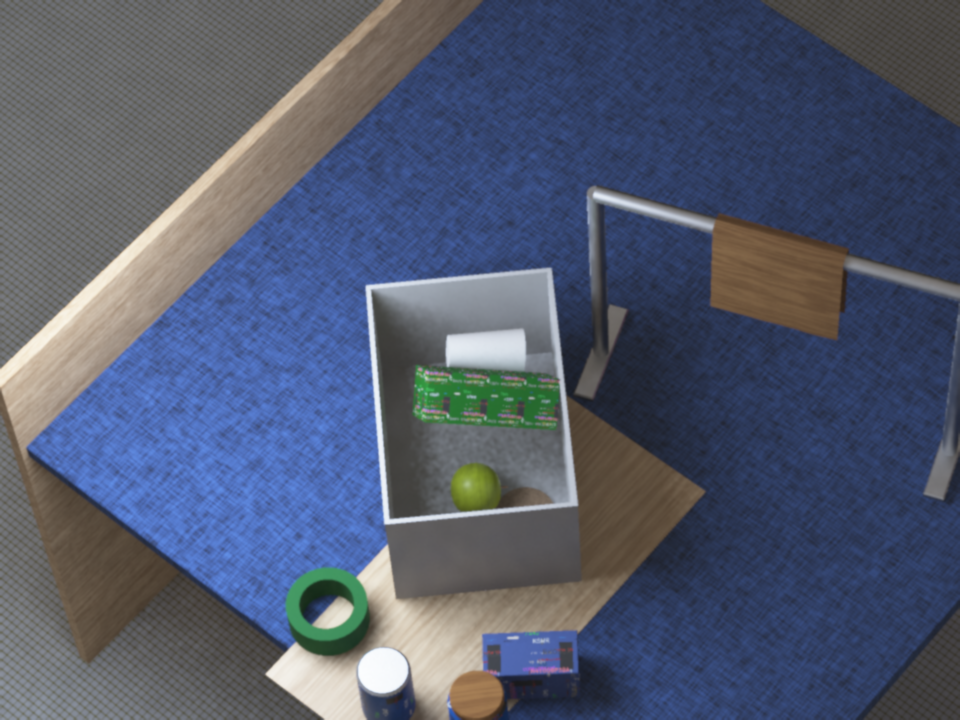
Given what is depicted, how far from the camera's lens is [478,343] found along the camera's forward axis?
4.96 meters

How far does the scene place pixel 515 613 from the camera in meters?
4.95

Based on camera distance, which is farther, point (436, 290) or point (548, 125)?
point (548, 125)

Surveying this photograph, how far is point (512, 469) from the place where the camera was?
506.5cm

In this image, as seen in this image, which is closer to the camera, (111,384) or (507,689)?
(507,689)

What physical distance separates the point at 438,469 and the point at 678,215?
0.57 metres

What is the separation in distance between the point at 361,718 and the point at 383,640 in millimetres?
121

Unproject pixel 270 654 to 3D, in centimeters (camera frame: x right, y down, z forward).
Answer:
(-33.5, 47.1, 570.8)

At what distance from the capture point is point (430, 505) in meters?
5.04

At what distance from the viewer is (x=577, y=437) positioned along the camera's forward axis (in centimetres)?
509.1

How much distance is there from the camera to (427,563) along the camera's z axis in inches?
192.44

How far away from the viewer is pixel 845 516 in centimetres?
500.7

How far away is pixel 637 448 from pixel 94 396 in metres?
0.79

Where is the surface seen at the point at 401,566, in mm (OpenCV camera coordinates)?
(-108, 283, 4889)

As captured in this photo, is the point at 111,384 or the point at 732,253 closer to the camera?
the point at 732,253

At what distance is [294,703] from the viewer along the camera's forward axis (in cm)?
566.1

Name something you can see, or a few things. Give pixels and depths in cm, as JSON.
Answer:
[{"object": "can", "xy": [385, 685], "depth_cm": 478.1}]

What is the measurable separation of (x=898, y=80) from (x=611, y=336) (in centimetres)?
127.5
